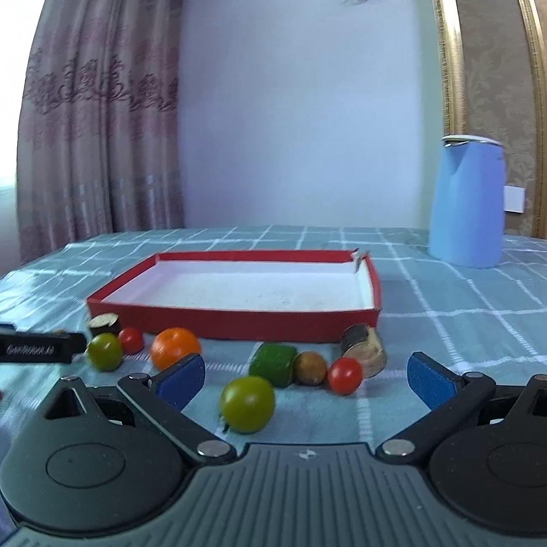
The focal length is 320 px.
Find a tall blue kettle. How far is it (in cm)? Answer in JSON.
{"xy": [468, 208], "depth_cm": 48.0}
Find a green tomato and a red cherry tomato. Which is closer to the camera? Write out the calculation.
Green tomato: at (248, 397), depth ≈ 16.9 cm
Red cherry tomato: at (346, 375), depth ≈ 21.1 cm
Compare the depths: 16.9 < 21.1
Closer to the camera: green tomato
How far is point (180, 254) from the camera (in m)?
0.46
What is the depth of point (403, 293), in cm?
39.4
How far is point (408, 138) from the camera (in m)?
1.06
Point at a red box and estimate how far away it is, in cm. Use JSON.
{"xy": [227, 295], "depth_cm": 38.7}
